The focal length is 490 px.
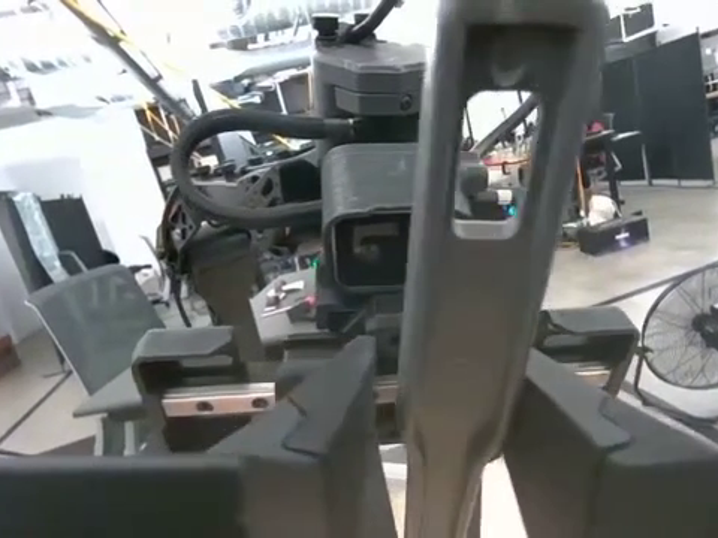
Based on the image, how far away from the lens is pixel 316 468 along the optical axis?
56mm

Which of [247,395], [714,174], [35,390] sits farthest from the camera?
[714,174]

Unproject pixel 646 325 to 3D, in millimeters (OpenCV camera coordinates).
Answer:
(1139, 221, 1829)

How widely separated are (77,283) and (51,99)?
440.8cm

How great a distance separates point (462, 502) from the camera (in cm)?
8.9

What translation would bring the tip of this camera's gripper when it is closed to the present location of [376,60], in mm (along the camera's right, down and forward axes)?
(-10, -109, 100)

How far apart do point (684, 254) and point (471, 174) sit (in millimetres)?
4103

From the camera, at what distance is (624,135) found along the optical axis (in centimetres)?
481.1

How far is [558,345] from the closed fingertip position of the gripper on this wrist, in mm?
96

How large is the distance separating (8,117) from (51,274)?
1654 millimetres

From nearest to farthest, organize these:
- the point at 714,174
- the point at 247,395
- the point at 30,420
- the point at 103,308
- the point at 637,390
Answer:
1. the point at 247,395
2. the point at 103,308
3. the point at 637,390
4. the point at 30,420
5. the point at 714,174

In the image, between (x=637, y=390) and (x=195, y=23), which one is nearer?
(x=637, y=390)

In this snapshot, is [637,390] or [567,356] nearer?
[567,356]

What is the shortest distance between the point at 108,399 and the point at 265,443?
1217 mm

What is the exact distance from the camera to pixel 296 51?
16.514 ft

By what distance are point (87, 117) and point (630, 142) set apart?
5.84m

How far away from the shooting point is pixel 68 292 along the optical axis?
1.62 meters

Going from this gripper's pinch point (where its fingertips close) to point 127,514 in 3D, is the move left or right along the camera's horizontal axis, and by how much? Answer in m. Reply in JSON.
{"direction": "left", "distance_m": 0.035}

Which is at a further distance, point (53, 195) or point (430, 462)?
point (53, 195)

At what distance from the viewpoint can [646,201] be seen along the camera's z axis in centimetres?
513.2

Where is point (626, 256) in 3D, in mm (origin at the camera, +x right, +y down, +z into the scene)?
(2203, -105, 3834)

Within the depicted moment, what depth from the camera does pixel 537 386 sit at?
0.08 meters

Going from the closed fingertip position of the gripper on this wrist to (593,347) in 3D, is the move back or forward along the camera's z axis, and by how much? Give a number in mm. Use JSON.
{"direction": "forward", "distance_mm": 72}

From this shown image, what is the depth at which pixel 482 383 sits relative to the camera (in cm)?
7.4

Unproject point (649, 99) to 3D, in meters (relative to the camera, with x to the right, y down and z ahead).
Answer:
(3.122, -1.821, 4.961)

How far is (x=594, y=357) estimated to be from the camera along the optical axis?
181 millimetres
